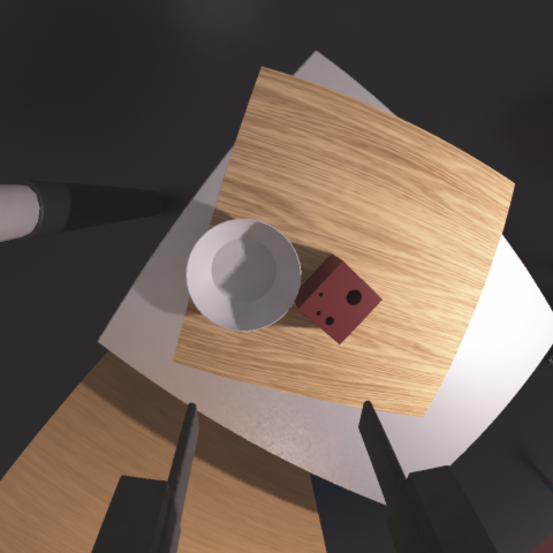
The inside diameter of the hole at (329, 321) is 0.01 m.
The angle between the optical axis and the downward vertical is 13 degrees.
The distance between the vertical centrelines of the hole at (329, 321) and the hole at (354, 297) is 0.04 m.
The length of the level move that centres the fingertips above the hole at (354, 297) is 0.12 m.
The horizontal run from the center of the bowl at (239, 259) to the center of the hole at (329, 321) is 0.12 m.
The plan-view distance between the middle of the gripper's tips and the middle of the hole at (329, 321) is 0.11 m.
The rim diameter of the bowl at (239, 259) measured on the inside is 0.14 m.
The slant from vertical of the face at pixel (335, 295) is 90 degrees.
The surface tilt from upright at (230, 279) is 90 degrees.
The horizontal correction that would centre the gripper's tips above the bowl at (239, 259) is 0.02 m.
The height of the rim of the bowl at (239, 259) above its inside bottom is 0.04 m.
